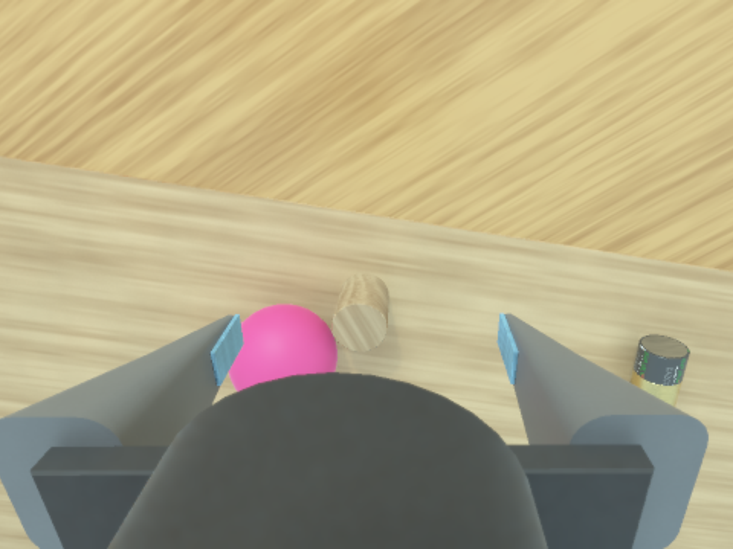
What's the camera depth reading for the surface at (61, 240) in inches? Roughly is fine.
About 11 inches from the camera.
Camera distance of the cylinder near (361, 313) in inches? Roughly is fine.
Maybe 9 inches.
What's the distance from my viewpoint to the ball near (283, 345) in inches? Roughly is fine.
9 inches.
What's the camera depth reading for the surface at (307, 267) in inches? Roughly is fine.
It's about 11 inches away.
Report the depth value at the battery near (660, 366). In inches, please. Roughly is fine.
10 inches from the camera.
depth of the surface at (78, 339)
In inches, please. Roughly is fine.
Around 12 inches.
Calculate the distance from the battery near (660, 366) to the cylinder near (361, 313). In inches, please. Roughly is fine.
roughly 7 inches
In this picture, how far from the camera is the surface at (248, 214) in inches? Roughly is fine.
Roughly 10 inches.
